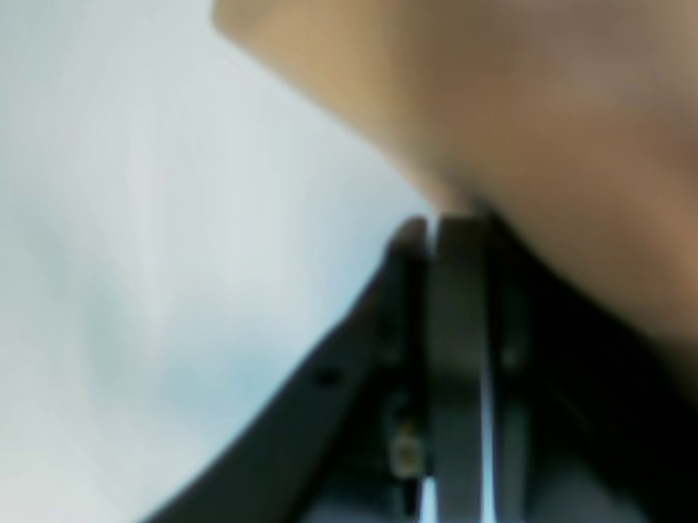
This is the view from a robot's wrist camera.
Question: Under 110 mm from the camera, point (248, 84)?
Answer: Nope.

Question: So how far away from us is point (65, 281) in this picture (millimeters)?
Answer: 211 mm.

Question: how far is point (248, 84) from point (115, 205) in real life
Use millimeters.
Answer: 50 mm.

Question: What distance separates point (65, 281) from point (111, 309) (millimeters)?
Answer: 16 mm.

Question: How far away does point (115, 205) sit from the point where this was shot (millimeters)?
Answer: 203 mm.

